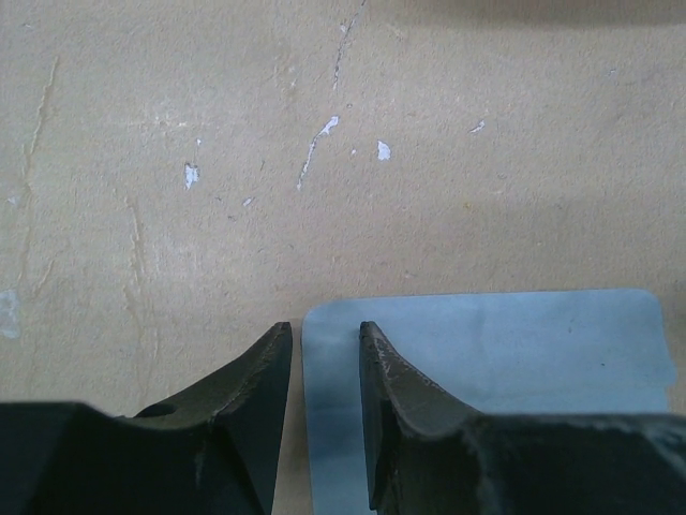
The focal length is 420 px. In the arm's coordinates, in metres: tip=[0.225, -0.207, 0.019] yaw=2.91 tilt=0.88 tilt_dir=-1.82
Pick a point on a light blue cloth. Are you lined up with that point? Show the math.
Light blue cloth: pixel (584, 351)
Going straight down, the gripper lands at: (325, 329)
Offset right in the image ≈ 0.099 m
Offset up in the image ≈ -0.009 m
Image right, in the arm's axes = (cos(yaw), sin(yaw)) = (cos(2.91), sin(2.91)) = (-0.973, 0.230)
Image up, in the arm's axes = (-sin(yaw), cos(yaw)) = (-0.230, -0.973)
Move = offset right × image right + offset up × image up = 0.099 × (-0.973, 0.230) + (-0.009) × (-0.230, -0.973) = (-0.094, 0.032) m
Goal = tip + move = (0.225, -0.207) + (-0.094, 0.032) = (0.131, -0.175) m
Length of the move = √((-0.094)² + 0.032²) = 0.099 m
Lined up (within 0.02 m)? 0.099 ≥ 0.02, so no
